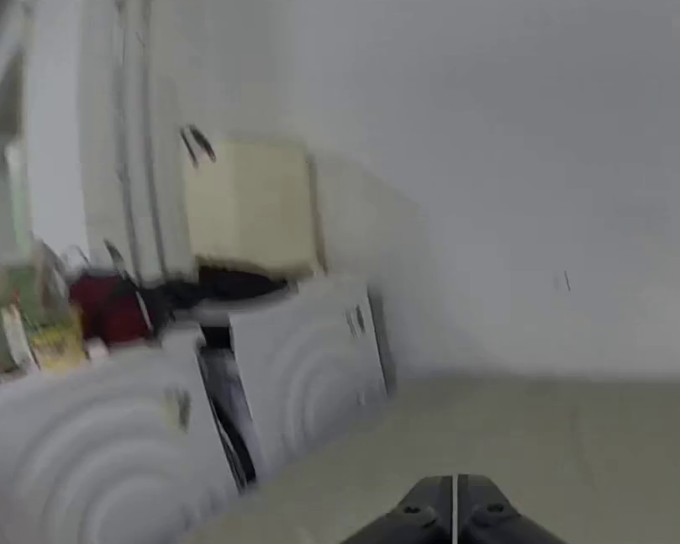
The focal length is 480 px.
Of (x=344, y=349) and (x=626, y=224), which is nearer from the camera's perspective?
(x=626, y=224)

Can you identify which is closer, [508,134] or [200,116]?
[508,134]

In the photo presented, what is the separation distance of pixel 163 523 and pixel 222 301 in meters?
0.595

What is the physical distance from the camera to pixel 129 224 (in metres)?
1.852

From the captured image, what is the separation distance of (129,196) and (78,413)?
1241 mm

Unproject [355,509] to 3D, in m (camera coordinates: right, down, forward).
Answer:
(0.011, 0.424, 0.793)

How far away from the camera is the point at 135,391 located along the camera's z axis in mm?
906

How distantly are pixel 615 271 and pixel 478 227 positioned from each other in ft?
1.419

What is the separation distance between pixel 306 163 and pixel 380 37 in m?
0.513

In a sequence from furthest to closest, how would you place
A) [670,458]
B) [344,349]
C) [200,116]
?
[200,116] > [344,349] > [670,458]

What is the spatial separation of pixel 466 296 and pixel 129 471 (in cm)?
106.5

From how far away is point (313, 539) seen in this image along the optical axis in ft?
2.389

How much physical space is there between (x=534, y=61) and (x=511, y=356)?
89.2 cm

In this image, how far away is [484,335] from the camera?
1.435 m

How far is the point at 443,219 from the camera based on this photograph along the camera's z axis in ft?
4.814

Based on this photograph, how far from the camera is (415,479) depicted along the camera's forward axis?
850mm

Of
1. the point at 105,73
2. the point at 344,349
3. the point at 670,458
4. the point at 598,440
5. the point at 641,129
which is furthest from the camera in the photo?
the point at 105,73

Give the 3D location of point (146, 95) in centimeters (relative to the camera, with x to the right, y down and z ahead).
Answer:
(-85.9, -73.6, 189.7)

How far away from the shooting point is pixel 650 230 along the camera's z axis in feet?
3.485

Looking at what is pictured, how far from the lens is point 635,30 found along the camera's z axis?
0.997m

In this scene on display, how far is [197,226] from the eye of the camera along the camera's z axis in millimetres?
1541

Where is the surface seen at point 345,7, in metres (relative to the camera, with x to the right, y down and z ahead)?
(-0.023, -0.964, 1.597)
